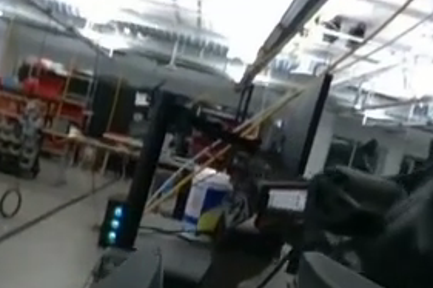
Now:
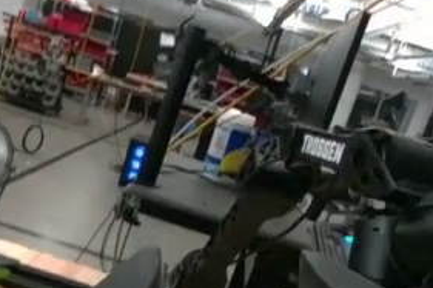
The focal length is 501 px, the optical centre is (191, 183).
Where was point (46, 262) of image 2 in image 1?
out of view
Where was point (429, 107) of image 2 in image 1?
[399, 153]
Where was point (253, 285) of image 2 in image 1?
out of view
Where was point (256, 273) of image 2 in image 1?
out of view
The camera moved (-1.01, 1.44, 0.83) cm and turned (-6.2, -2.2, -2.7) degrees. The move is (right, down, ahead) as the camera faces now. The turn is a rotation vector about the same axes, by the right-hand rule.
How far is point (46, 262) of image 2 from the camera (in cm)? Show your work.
In image 1: out of view, so can't triangulate
Depth by eye ~ 84.8 cm
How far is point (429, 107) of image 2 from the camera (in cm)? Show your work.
In image 1: (399, 153)
Lens distortion: small
Corrected for the turn = (399, 153) rotated by (6.2, 2.2, 2.7) degrees = (427, 108)
Shift in x = 427 - 429 = -2 px, too small to triangulate
Depth by eye ~ 395.3 cm
